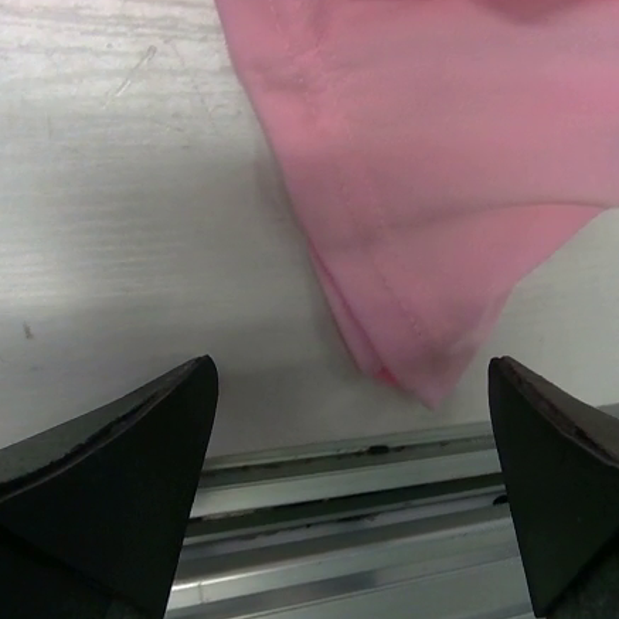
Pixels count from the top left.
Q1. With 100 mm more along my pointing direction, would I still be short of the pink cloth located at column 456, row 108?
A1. nope

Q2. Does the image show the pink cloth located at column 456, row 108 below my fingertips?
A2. nope

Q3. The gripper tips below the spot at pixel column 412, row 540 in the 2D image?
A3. nope

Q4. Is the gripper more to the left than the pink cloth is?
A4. yep

